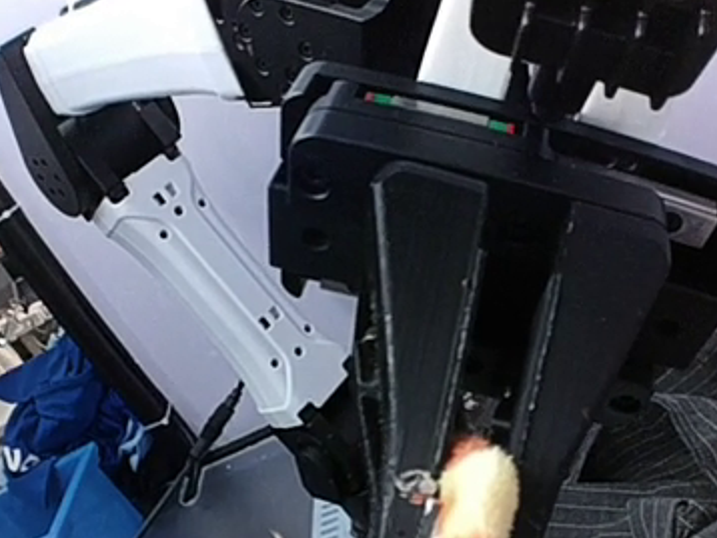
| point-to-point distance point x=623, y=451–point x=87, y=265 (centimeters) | 54.2 |
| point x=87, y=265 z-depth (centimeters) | 67.6 |
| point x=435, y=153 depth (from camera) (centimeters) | 12.1 |
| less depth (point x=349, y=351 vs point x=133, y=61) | point x=133, y=61 |
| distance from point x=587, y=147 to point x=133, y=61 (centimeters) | 24.4 |
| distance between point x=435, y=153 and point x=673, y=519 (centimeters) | 26.6 |
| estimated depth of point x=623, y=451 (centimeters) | 38.3 |
